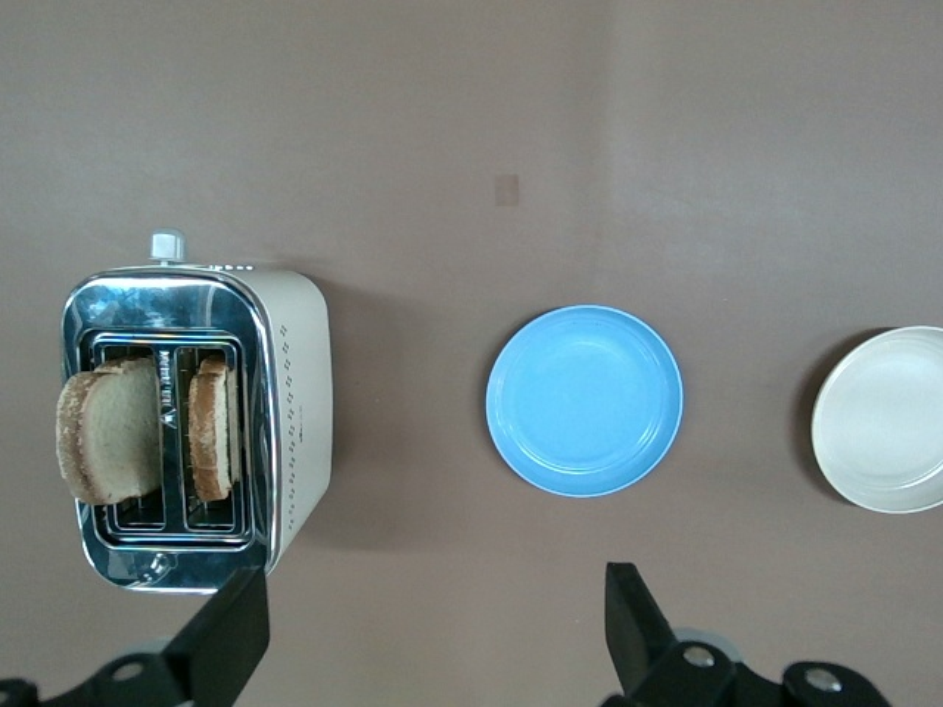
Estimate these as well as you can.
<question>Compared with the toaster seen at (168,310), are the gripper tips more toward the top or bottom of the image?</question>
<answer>Bottom</answer>
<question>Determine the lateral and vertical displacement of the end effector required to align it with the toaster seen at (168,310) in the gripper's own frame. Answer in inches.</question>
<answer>Left: 8.1in and up: 3.0in</answer>
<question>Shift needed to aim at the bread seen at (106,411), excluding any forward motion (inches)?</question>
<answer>Left: 9.6in and up: 0.3in</answer>
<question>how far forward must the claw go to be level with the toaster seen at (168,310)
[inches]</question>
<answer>9.5in</answer>
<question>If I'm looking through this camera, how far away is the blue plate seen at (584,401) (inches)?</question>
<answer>23.3in</answer>
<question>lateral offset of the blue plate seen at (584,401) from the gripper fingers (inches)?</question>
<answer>Right: 4.8in</answer>
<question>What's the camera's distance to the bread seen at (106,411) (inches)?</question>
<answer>15.3in</answer>
